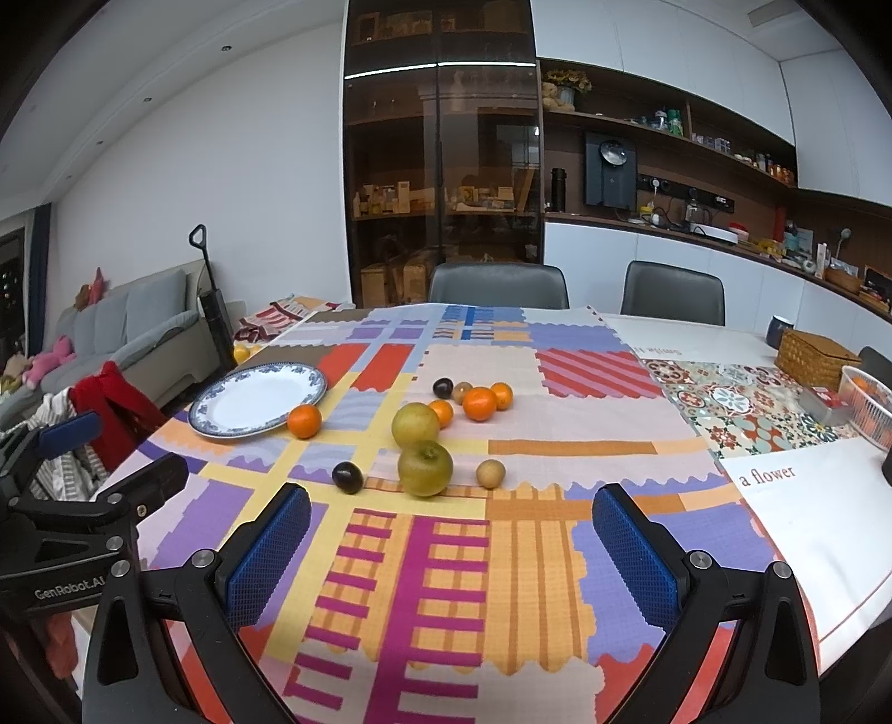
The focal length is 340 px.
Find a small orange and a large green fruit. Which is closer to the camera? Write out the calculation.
Small orange: at (481, 400), depth ≈ 38.5 cm
Large green fruit: at (425, 463), depth ≈ 27.5 cm
Compare the depths: 27.5 < 38.5
Closer to the camera: large green fruit
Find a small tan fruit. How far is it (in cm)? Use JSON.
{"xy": [490, 471], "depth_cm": 29.7}
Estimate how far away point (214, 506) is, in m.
0.27
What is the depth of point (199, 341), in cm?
176.0
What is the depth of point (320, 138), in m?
1.39
